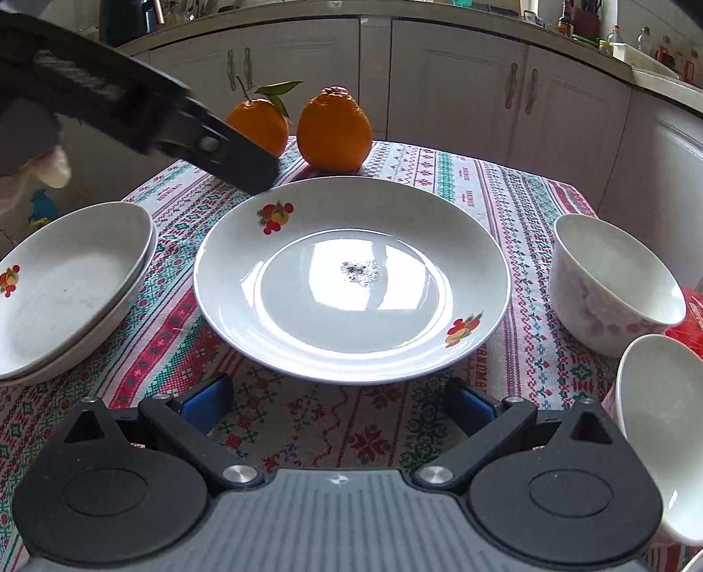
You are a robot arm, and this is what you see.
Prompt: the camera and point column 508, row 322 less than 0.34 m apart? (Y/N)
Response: Y

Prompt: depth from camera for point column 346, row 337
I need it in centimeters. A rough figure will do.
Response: I'd say 18 cm.

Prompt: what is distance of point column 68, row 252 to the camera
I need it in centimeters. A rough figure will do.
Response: The depth is 20 cm.

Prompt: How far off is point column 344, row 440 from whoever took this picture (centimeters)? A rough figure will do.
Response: Point column 344, row 440 sits about 13 cm away.

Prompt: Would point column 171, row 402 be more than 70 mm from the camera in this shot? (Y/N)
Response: Y

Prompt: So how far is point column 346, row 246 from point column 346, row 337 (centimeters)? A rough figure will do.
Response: 8 cm

